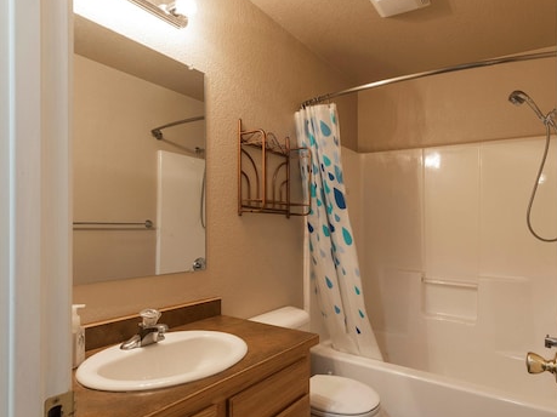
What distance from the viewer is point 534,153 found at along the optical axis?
208 centimetres

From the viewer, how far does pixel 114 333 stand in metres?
1.27

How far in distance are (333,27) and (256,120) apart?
2.58 ft

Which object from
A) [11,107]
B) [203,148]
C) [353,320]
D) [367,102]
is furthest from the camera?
[367,102]

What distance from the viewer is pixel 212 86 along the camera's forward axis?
168cm

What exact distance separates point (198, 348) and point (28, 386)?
0.88m

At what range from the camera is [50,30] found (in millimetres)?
483

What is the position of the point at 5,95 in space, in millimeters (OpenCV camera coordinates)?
(-308, -129, 440)

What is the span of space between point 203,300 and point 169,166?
604 mm

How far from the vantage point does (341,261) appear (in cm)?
198

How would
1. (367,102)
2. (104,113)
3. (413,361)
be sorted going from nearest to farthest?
(104,113), (413,361), (367,102)

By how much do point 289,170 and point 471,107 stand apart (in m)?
1.47

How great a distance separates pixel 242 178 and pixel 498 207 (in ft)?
5.72

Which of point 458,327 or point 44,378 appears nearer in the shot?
point 44,378

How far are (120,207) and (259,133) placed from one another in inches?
32.7

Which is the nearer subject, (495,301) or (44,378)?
(44,378)

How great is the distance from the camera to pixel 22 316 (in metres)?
0.44

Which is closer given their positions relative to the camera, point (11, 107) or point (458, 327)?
point (11, 107)

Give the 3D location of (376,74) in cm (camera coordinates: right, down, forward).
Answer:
(79, -107, 269)

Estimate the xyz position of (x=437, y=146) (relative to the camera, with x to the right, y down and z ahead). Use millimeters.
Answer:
(1216, -476, 2492)

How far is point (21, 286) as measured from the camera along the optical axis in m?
0.44

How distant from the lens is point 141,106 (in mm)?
1400

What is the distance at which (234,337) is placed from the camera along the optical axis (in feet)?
4.01
